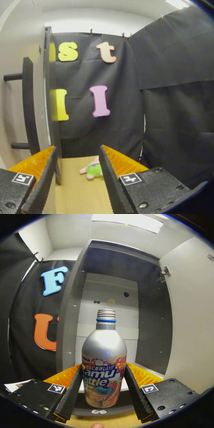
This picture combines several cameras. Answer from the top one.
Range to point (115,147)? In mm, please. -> It's about 1098 mm away.
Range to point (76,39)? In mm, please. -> It's about 958 mm away.
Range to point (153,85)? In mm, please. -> It's about 954 mm away.
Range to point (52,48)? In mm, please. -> It's about 473 mm away.
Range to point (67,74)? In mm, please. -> It's about 954 mm away.
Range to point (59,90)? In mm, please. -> It's about 943 mm away.
